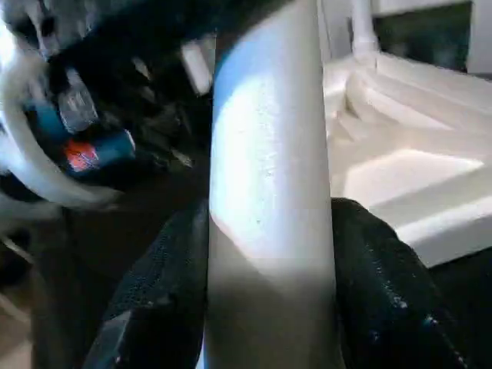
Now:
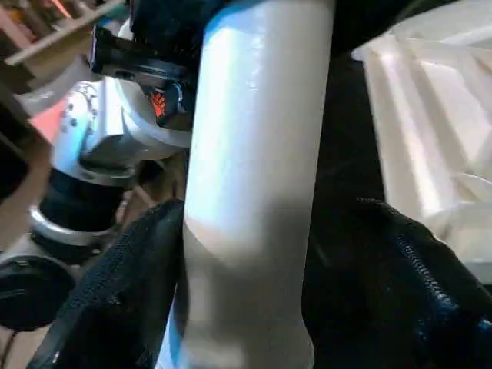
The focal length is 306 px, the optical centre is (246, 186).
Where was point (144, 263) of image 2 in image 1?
on the gripper
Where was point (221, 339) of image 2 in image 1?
out of view
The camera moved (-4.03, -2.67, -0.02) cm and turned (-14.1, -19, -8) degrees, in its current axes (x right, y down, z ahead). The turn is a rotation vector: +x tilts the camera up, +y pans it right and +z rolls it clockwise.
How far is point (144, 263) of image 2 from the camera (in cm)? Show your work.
Match in image 1: it moves with the camera, so can't triangulate
Estimated depth: about 6.7 cm
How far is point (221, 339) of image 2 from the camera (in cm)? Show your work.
Match in image 1: out of view, so can't triangulate
Estimated depth: about 7.9 cm
